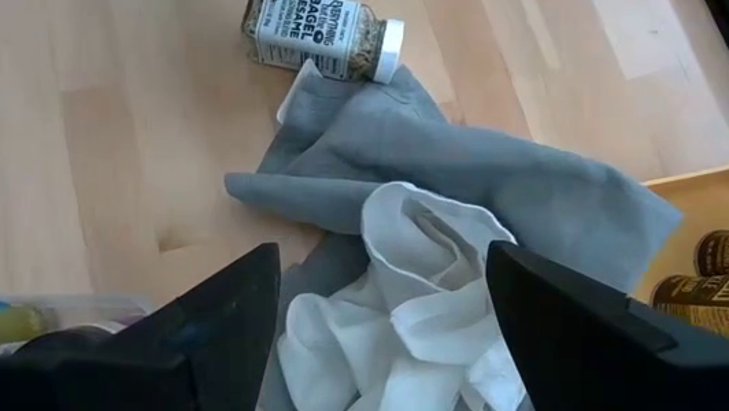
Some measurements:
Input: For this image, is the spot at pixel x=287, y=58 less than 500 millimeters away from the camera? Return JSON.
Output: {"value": true}
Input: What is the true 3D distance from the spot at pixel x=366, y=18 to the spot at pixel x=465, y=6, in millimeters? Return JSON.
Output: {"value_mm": 107}
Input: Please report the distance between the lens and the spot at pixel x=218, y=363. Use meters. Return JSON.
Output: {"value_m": 0.068}
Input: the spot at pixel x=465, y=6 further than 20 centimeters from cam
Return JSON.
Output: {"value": true}
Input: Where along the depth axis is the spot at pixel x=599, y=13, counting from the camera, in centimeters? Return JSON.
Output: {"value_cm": 37.5}
